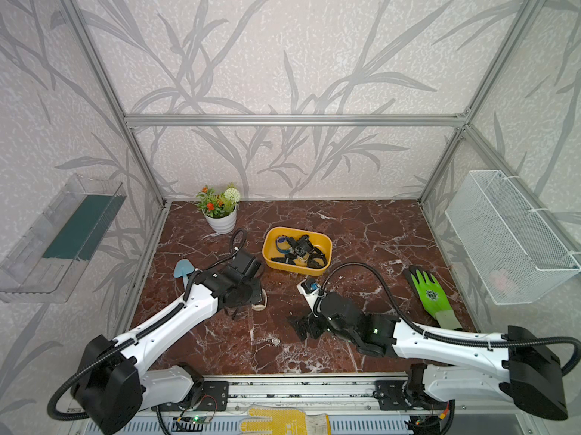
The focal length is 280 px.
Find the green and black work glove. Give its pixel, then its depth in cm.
(431, 294), 92.3 cm
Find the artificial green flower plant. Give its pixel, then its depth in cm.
(215, 205), 100.4 cm
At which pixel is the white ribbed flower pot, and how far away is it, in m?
(225, 224), 1.064 m
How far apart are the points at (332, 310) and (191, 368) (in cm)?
39.5
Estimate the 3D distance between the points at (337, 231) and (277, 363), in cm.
55.6
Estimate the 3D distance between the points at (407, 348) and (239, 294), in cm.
35.3
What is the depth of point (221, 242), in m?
1.088
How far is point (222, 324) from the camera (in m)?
0.884
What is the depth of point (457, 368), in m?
0.579
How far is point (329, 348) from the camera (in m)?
0.835
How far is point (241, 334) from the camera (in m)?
0.865
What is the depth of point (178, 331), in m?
0.488
